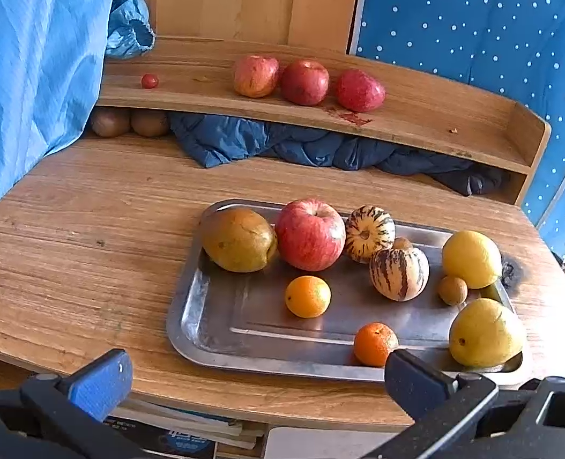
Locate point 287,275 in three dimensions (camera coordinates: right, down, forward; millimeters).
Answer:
(5, 40, 346)

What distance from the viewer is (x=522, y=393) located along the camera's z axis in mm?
82

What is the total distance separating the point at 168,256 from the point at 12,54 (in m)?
0.299

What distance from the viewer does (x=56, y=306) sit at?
10.84 inches

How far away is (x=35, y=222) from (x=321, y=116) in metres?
0.362

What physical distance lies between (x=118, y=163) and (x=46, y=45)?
0.633 feet

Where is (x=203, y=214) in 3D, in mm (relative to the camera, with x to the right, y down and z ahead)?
(-76, -15, 382)

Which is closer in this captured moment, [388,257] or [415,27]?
[388,257]

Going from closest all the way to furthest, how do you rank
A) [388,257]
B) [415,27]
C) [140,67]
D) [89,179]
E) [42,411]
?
1. [42,411]
2. [388,257]
3. [89,179]
4. [415,27]
5. [140,67]

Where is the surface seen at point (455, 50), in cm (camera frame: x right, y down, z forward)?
(26.3, -27.3, 51.7)

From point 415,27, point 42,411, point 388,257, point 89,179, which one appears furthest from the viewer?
point 415,27

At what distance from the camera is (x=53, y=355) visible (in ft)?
0.786

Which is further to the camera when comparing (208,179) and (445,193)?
(445,193)

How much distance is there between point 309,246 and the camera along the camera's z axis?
32.2 centimetres

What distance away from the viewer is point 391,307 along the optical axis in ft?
1.089

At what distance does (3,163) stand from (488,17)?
67.6 centimetres

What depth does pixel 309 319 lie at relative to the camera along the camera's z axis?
0.309m

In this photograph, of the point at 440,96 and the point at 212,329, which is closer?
the point at 212,329

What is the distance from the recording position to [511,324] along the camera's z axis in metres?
0.260

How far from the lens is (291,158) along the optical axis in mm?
518

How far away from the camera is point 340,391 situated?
258 millimetres

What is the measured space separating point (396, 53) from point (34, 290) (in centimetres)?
54.4

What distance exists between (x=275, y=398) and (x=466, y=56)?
550 mm
